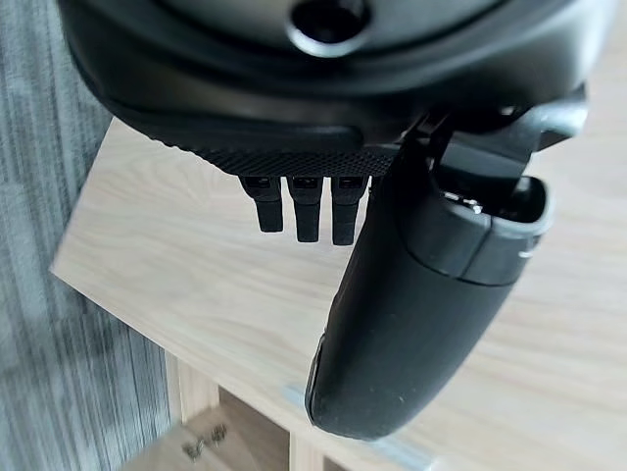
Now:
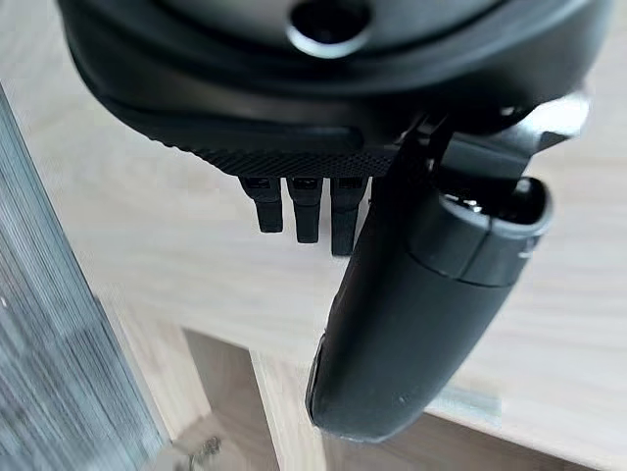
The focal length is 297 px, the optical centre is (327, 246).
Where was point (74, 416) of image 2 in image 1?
[112, 379]
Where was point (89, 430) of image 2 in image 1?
[119, 394]
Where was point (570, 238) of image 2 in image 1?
hidden
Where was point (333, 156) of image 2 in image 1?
on the gripper
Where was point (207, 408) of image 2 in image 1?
[216, 399]
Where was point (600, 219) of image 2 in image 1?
hidden
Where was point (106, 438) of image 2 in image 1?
[129, 405]
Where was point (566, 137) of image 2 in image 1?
on the gripper
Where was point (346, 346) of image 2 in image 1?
on the gripper
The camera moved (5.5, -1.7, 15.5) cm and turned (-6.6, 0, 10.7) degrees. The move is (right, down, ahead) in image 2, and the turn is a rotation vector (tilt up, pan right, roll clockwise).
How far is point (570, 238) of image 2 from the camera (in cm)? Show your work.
Same point in image 1: hidden, so can't triangulate
Estimated depth: about 14.3 cm
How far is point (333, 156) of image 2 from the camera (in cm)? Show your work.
Same point in image 1: it moves with the camera, so can't triangulate
Estimated depth: about 8.1 cm
